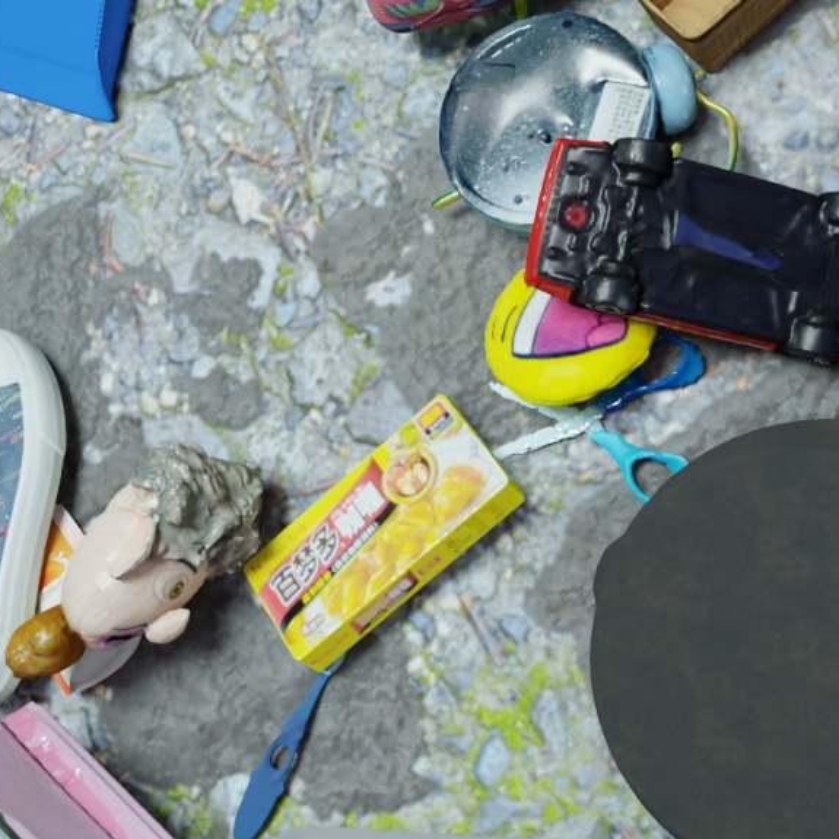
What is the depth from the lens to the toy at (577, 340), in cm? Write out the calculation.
Edges: (496, 300), (645, 361)
True size across the view ≈ 8.6 cm
Size in the image = √((645 - 496)² + (361 - 300)²) = 161 px
Focal length ≈ 1340 px
Depth = focal length · true size / size in the image = 1340 · 8.6 / 161 = 71.6 cm
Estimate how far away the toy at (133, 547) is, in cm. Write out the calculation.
Edges: (233, 461), (36, 679)
True size across the view ≈ 15.9 cm
Size in the image = √((233 - 36)² + (679 - 461)²) = 294 px
Depth = focal length · true size / size in the image = 1340 · 15.9 / 294 = 72.5 cm
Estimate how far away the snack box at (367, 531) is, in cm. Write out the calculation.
Edges: (273, 623), (484, 443)
True size across the view ≈ 15.2 cm
Size in the image = √((484 - 273)² + (623 - 443)²) = 277 px
Depth = focal length · true size / size in the image = 1340 · 15.2 / 277 = 73.5 cm
